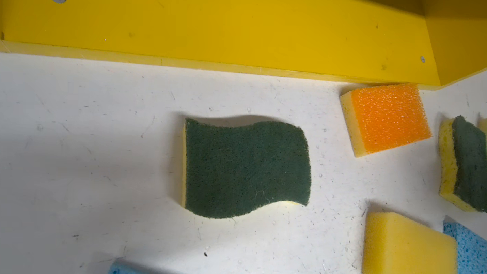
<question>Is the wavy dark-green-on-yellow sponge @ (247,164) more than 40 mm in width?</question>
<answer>yes</answer>
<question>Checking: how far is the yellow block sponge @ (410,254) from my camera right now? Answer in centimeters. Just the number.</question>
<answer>23.4</answer>
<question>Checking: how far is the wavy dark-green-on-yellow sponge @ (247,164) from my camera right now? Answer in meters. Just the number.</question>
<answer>0.186</answer>
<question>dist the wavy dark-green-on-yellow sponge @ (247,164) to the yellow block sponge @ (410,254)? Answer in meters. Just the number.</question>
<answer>0.197</answer>
